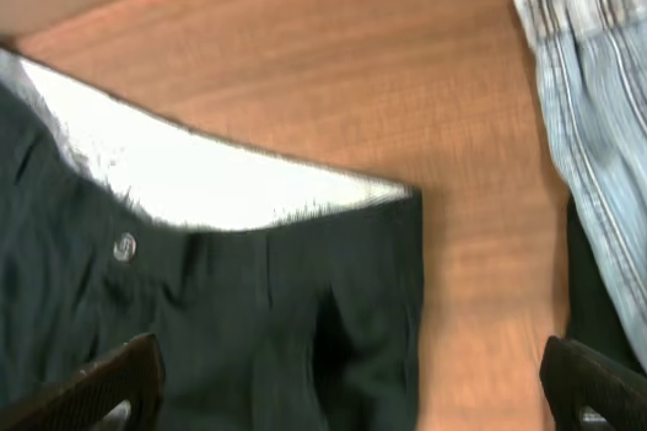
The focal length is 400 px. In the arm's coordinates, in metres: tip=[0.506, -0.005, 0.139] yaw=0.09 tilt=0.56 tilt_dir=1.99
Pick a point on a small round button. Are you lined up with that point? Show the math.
Small round button: pixel (124, 246)
Where the gripper would land: (411, 292)
Error right in the picture ≈ -0.207 m
Error up in the picture ≈ 0.027 m
Picture right, in the arm's axes = (cos(yaw), sin(yaw)) = (cos(0.09), sin(0.09)) = (0.996, 0.090)
Picture up, in the arm's axes = (-sin(yaw), cos(yaw)) = (-0.090, 0.996)
Move = error right × picture right + error up × picture up = -0.207 × (0.996, 0.090) + 0.027 × (-0.090, 0.996) = (-0.209, 0.008) m
Goal = tip + move = (0.506, -0.005) + (-0.209, 0.008) = (0.297, 0.003) m
Distance to move = √((-0.209)² + 0.008²) = 0.209 m
Lined up (within 0.02 m)? 0.209 ≥ 0.02, so no
